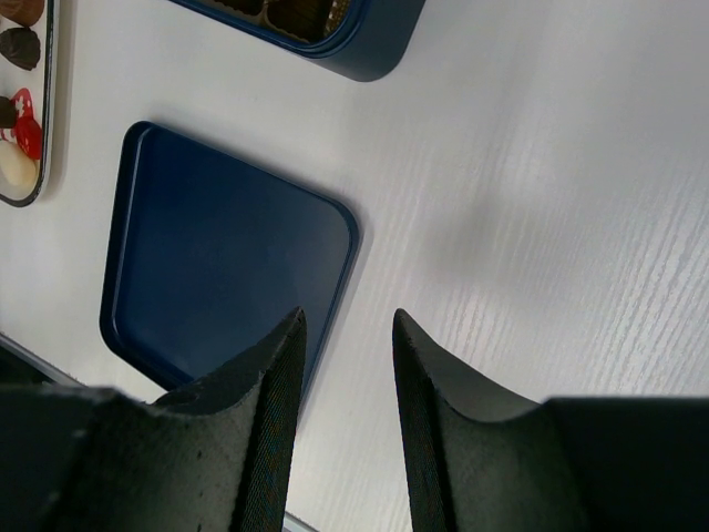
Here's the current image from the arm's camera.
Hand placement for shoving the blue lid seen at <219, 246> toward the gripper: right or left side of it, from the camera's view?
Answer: Left
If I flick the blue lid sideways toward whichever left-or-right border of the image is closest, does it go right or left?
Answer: Left
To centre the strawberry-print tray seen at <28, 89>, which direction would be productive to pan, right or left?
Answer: Left
